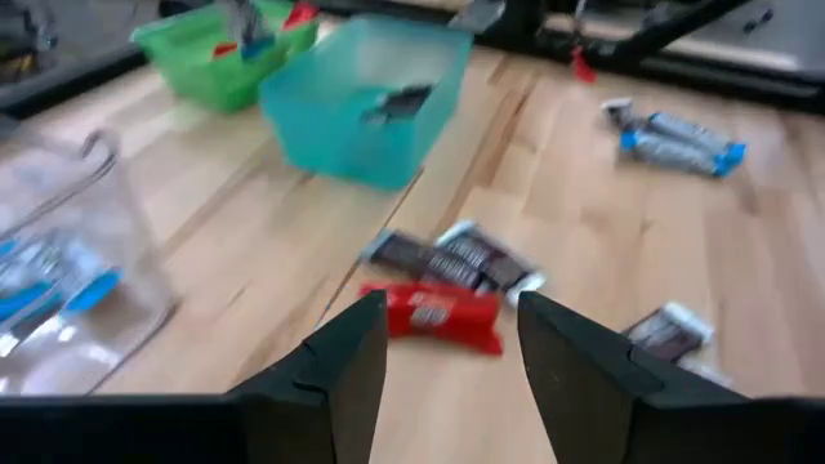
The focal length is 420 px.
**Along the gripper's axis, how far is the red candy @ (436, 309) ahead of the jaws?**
107 mm

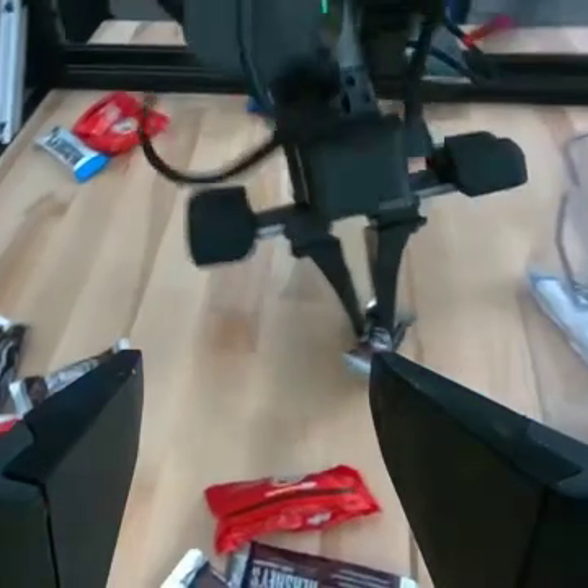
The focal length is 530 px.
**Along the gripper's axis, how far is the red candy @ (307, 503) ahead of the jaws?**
109 mm

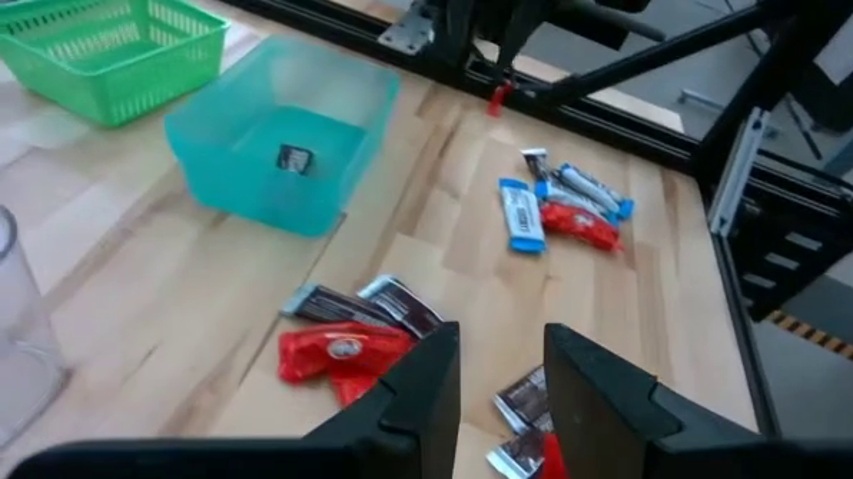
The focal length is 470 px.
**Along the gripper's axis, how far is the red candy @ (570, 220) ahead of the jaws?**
331 mm

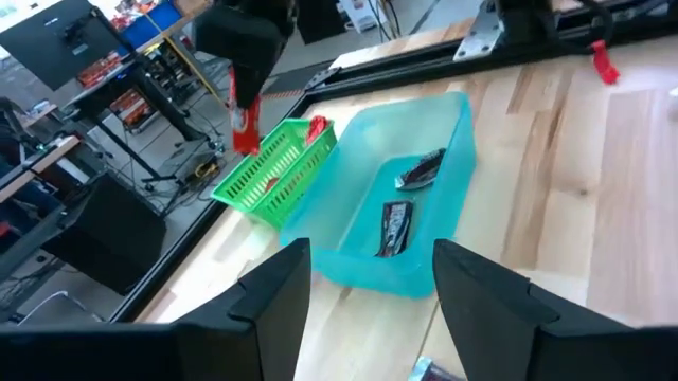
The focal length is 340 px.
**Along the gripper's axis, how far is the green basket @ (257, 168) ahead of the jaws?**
354 mm

